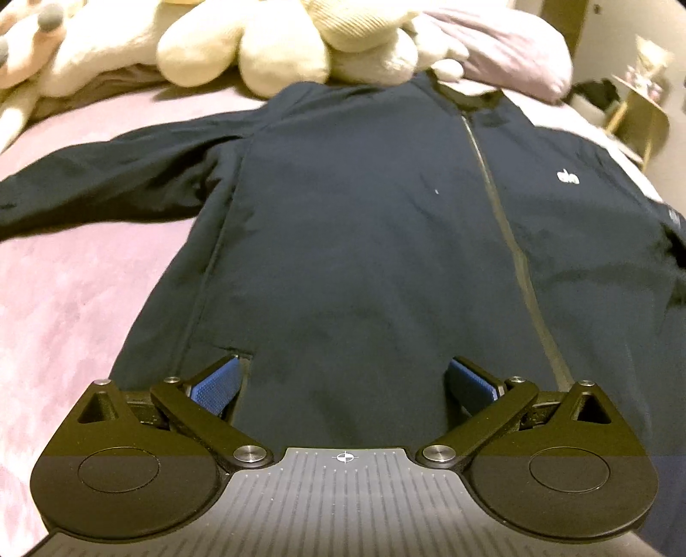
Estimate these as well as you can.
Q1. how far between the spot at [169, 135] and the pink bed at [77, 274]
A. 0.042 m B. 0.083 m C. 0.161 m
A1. C.

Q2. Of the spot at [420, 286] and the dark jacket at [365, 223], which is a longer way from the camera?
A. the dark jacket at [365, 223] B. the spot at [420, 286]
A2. A.

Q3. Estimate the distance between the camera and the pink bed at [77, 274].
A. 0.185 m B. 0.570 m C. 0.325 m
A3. A.

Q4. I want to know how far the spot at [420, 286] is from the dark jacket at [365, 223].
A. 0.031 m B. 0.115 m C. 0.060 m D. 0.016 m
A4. C.

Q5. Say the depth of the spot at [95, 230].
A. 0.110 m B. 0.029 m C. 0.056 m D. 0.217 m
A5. D.

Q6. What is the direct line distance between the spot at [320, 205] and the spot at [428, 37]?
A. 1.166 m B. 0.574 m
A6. B.

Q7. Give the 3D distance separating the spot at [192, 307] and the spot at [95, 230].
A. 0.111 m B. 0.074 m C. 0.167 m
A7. C.

